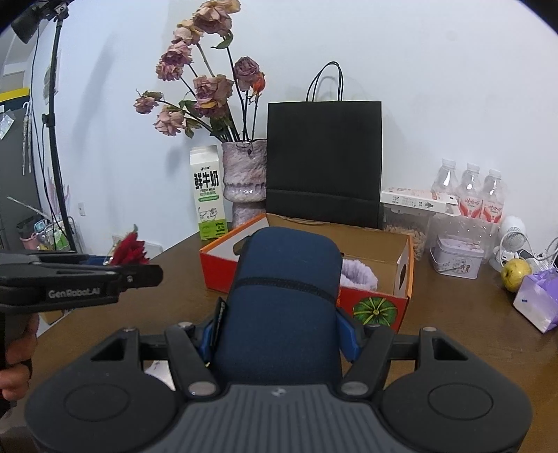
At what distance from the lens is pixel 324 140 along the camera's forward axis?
48.6cm

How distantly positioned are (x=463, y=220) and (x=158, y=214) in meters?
1.010

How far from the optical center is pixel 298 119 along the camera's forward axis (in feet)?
1.617

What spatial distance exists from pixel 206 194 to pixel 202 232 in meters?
0.099

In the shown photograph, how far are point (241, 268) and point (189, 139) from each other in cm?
75.2

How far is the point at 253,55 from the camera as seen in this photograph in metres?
0.553

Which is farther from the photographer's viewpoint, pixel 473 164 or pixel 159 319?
pixel 473 164

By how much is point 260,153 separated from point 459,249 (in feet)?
1.572

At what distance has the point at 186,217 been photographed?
0.883 m

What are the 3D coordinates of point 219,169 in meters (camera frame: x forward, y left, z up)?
(0.587, 0.145, 0.196)

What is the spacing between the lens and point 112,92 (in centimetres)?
79.8

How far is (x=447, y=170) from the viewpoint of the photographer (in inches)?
18.50

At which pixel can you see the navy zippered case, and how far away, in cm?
(279, 303), 12.3 cm

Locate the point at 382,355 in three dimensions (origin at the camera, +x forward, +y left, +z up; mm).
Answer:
(72, -32, -32)

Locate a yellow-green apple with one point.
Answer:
(516,274)

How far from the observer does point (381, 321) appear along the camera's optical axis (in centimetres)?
31.2

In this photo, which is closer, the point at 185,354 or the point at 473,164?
the point at 185,354

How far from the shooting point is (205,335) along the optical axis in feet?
0.317

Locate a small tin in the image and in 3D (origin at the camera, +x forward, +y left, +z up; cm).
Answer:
(457, 256), at (43.2, -35.6, -1.0)

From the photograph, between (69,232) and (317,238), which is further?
(69,232)
